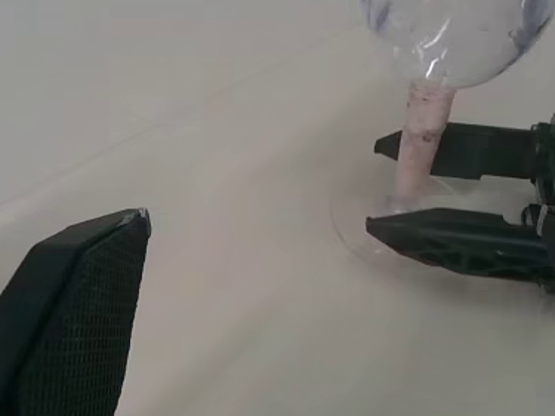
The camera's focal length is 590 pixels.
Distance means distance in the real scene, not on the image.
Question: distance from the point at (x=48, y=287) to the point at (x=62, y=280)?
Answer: The 3D distance between the point at (x=48, y=287) and the point at (x=62, y=280) comes to 2 mm.

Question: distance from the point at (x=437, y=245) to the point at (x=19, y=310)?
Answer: The 3D distance between the point at (x=437, y=245) and the point at (x=19, y=310) comes to 194 mm.

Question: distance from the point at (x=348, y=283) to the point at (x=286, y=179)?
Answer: The 3D distance between the point at (x=348, y=283) and the point at (x=286, y=179) comes to 71 mm.

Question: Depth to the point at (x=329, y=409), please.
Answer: Seen from the camera, the point at (x=329, y=409) lies at a depth of 216 mm.

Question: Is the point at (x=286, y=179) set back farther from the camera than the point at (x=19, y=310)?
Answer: Yes

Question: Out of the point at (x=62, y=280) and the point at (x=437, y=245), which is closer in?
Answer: In the comparison between the point at (x=62, y=280) and the point at (x=437, y=245), the closer to the camera is the point at (x=62, y=280).

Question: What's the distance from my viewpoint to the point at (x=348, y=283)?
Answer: The camera's distance to the point at (x=348, y=283) comes out to 252 mm.

